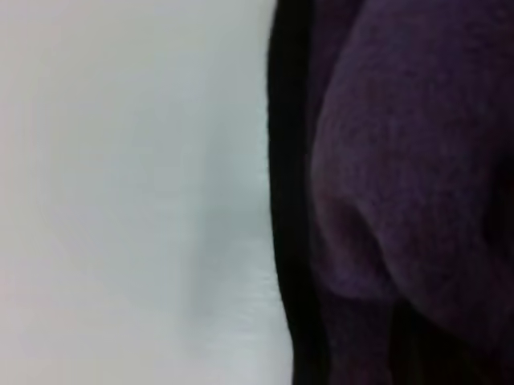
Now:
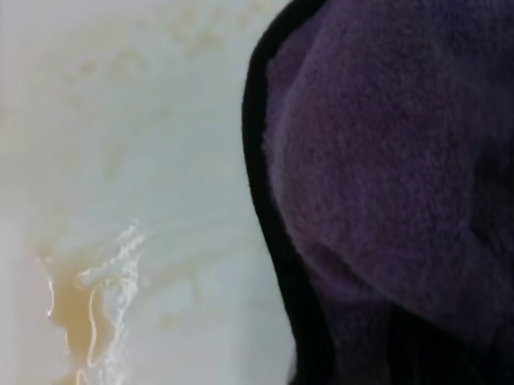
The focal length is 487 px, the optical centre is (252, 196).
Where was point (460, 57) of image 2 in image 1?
out of view
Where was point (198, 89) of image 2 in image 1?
out of view
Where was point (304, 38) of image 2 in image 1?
out of view
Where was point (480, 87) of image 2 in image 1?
out of view
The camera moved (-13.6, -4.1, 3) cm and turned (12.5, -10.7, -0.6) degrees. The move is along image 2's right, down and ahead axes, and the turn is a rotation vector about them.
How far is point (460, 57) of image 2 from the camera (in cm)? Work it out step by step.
In image 1: out of view, so can't triangulate
Depth by eye ~ 11.5 cm
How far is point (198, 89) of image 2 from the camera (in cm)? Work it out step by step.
In image 1: out of view, so can't triangulate
Depth by eye ~ 14.2 cm
